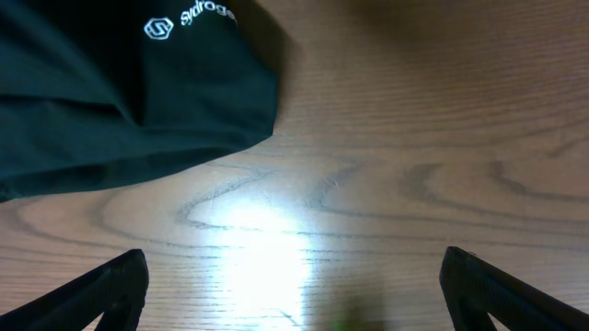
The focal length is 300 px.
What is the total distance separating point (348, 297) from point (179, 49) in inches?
11.18

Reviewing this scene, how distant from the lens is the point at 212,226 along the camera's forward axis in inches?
12.16

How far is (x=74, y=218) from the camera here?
12.53 inches

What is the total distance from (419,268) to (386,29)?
0.23 meters

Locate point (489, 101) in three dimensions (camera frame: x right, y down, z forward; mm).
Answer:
(182, -58, 272)

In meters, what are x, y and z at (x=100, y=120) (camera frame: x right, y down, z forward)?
(-0.171, -0.039, 0.265)

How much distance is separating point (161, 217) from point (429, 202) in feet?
0.89

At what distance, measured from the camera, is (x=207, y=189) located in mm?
303

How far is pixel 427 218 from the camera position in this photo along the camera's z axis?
292mm

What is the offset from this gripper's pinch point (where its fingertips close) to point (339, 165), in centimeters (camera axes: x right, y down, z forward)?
(4.6, -3.4, 19.6)

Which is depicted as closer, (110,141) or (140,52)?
(140,52)

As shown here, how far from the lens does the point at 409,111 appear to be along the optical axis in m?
0.28

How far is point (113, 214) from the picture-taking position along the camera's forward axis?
1.031 ft

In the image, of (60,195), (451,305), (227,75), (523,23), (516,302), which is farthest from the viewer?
(60,195)

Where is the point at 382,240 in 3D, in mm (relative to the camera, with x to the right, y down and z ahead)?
(91, 77, 299)

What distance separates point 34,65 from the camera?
24.0cm

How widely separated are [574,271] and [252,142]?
336 millimetres

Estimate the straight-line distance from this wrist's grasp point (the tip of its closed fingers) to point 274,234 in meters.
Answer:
0.21

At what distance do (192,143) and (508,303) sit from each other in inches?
9.76

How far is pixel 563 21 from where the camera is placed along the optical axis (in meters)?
0.26

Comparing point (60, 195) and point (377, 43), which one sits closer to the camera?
point (377, 43)

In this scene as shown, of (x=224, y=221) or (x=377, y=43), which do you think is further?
(x=224, y=221)

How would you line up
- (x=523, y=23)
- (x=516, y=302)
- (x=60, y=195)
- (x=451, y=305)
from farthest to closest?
(x=60, y=195), (x=523, y=23), (x=451, y=305), (x=516, y=302)

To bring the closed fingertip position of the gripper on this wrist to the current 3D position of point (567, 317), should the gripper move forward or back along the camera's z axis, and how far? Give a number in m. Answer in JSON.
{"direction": "back", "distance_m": 0.037}

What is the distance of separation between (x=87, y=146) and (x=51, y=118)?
3.8 centimetres

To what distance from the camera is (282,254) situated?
0.31 meters

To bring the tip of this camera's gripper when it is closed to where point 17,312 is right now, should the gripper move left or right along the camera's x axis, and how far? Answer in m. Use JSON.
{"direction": "left", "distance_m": 0.057}
